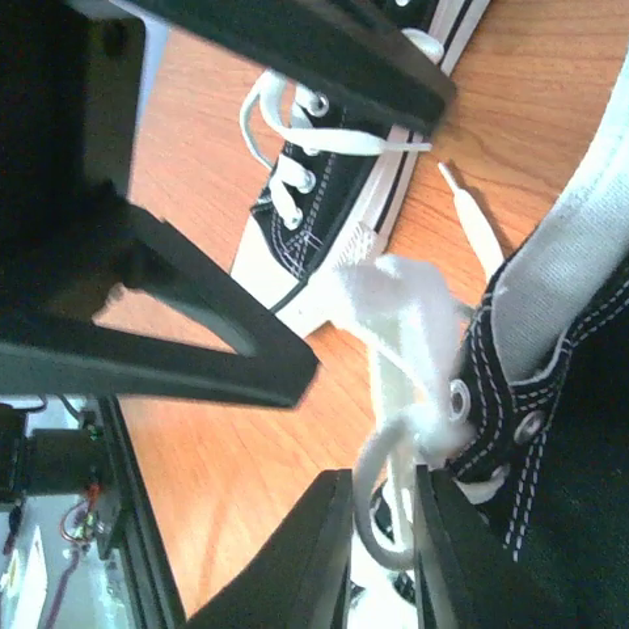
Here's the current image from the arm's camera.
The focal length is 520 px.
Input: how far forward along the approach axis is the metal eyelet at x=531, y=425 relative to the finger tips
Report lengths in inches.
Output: 1.0 in.
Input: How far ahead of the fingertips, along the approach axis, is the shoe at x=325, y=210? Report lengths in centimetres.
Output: 14.6 cm.
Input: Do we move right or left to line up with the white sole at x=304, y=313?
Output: Left.
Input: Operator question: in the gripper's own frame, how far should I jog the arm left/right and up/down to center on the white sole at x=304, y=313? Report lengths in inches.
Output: 1.5 in to the left; 1.2 in down.
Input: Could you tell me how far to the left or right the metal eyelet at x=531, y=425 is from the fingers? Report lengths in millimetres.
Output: 34 mm to the right.
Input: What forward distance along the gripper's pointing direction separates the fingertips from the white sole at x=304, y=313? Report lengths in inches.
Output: 5.6 in.
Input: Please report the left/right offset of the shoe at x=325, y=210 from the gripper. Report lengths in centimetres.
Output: 2.6 cm to the left.
